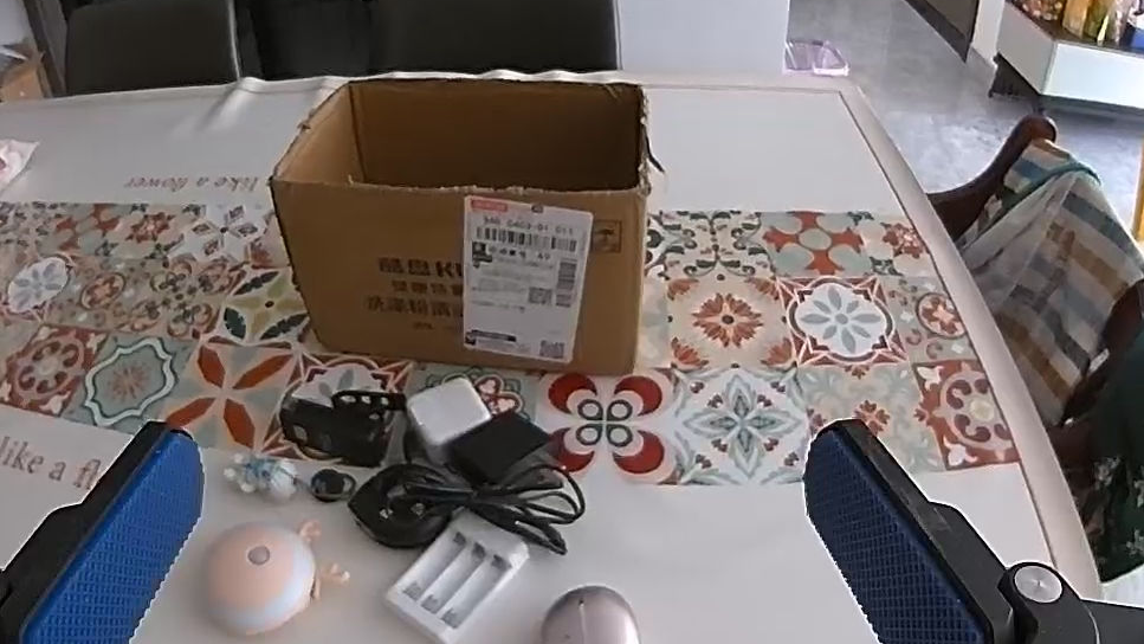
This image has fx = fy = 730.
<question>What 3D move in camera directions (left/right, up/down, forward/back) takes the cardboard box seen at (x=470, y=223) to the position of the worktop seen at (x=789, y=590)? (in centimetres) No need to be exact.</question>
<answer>18 centimetres right / 21 centimetres down / 8 centimetres back.</answer>
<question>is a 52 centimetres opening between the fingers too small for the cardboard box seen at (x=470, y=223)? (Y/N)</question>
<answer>N.</answer>
